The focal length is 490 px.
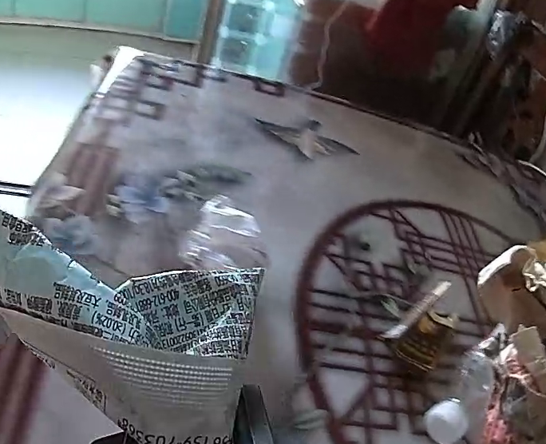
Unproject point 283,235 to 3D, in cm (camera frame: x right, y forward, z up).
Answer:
(1.0, 46.7, -1.2)

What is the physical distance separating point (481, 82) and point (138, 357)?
123.3 centimetres

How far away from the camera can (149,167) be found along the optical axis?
1.587ft

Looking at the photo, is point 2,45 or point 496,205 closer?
point 496,205

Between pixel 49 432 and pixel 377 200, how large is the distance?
1.394 feet

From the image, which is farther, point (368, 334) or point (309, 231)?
point (309, 231)

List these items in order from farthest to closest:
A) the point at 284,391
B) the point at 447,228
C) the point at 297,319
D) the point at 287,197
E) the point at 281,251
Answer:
the point at 447,228 → the point at 287,197 → the point at 281,251 → the point at 297,319 → the point at 284,391

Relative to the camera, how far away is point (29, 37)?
88.79 inches

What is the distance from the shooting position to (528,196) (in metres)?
0.720

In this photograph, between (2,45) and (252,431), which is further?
(2,45)

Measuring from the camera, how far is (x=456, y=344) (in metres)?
0.432

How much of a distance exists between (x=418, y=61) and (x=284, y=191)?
82.5 centimetres

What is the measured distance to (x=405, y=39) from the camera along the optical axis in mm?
1079

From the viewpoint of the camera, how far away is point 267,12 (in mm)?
1146

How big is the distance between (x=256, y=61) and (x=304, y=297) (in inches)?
37.87

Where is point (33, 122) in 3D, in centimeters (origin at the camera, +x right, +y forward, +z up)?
(-91.0, 172.0, 40.5)

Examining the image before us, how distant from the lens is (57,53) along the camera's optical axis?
2171 millimetres

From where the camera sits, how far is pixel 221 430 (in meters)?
0.093

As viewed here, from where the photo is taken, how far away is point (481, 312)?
1.565ft

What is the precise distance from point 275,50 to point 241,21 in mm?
121

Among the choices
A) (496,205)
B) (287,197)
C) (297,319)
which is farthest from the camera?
(496,205)

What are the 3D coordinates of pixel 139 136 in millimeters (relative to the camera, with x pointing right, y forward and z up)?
(-143, 517, 94)

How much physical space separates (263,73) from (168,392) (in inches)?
49.48
